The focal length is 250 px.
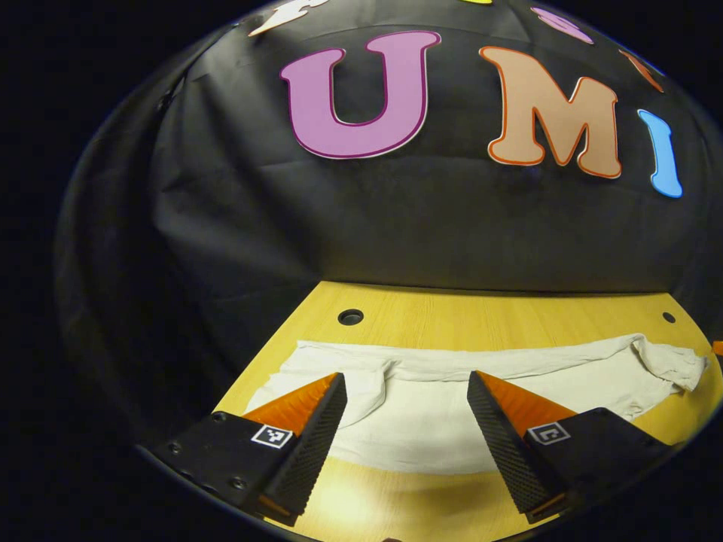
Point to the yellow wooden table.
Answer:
(450, 309)

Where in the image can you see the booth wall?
(406,226)

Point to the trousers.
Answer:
(450, 391)

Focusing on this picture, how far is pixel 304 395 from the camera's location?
0.110 meters

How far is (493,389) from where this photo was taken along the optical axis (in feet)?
0.322

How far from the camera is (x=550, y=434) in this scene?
1.79 inches

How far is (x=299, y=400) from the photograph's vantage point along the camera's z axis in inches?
4.13

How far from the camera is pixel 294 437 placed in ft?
0.230

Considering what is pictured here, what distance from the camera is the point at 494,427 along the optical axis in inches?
2.88

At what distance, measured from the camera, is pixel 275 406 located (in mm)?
97
